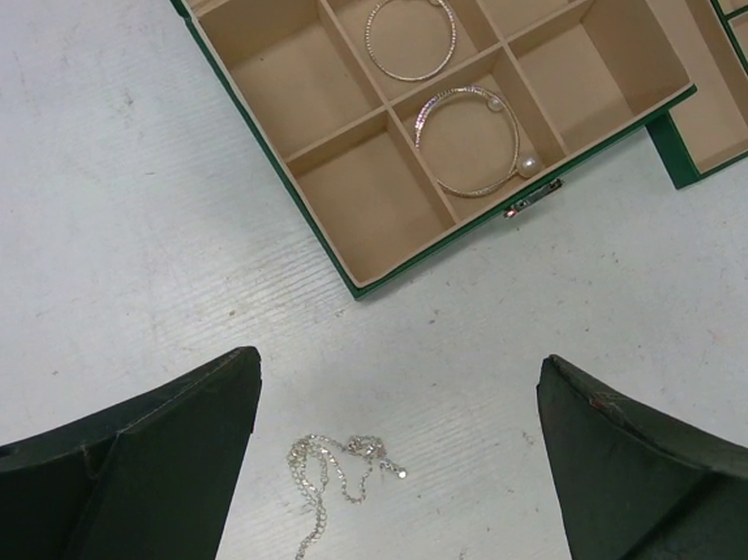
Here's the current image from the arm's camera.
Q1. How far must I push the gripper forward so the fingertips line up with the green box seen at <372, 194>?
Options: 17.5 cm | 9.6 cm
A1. 17.5 cm

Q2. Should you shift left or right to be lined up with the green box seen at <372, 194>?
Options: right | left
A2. left

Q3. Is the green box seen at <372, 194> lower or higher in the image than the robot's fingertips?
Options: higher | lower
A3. higher

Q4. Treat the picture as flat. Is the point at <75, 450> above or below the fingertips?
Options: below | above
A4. below

